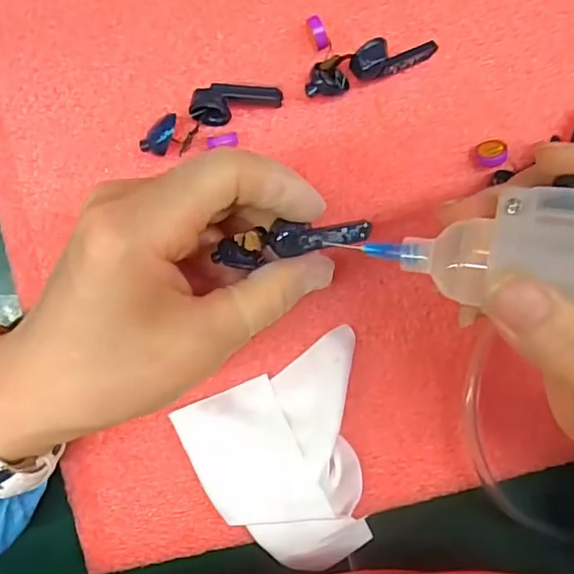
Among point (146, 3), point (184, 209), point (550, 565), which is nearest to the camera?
point (184, 209)

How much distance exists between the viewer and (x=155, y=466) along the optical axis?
23.1cm

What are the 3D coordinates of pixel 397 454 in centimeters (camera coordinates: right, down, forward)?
(4.7, 7.1, 23.6)

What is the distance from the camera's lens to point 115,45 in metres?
0.22

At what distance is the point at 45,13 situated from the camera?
0.702ft

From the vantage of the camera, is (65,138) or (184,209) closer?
(184,209)

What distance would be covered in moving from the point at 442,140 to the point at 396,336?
0.270ft

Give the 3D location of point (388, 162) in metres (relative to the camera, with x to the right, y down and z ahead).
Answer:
(0.041, -0.051, 0.228)

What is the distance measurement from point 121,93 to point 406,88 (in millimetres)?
113

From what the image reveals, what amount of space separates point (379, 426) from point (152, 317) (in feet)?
0.38

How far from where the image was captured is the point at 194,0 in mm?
217

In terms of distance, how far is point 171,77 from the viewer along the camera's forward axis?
0.719 feet

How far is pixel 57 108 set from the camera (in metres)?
0.22

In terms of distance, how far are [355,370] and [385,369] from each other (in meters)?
0.01

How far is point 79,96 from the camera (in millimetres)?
218

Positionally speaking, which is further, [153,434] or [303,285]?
[153,434]

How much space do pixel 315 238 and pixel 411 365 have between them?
0.255 feet

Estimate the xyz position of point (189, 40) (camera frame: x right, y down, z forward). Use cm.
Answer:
(-3.8, -9.6, 21.8)

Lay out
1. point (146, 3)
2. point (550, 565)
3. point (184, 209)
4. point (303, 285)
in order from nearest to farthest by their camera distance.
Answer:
1. point (184, 209)
2. point (303, 285)
3. point (146, 3)
4. point (550, 565)

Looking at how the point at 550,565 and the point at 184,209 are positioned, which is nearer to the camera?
the point at 184,209

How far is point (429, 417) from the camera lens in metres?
0.24

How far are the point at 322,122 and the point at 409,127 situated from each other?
3.5cm

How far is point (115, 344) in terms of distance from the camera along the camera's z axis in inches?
6.44
